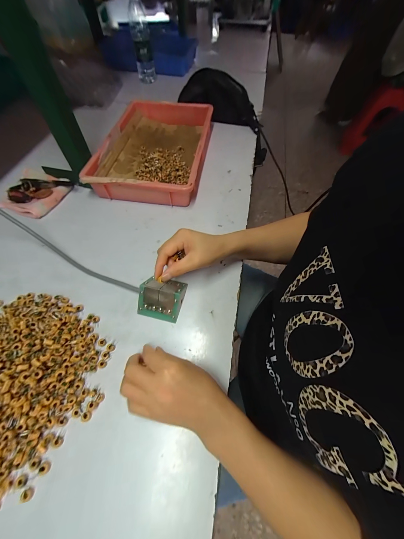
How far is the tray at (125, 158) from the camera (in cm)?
52.5
